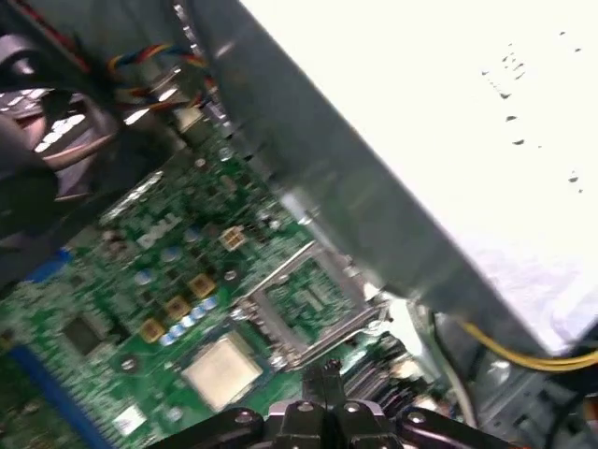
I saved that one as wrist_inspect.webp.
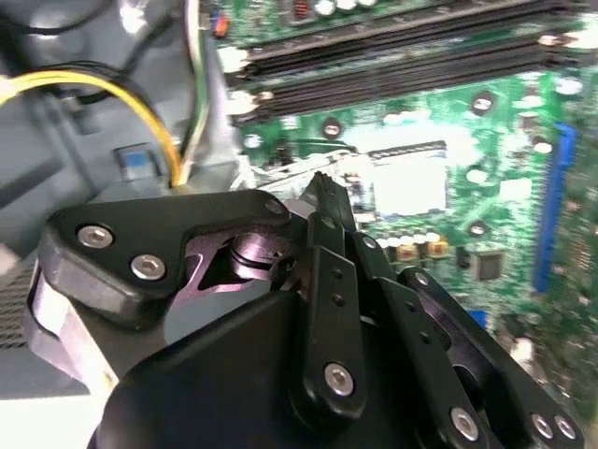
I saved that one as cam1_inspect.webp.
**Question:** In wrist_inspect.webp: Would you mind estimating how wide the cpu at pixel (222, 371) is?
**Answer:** Approximately 1.4 inches

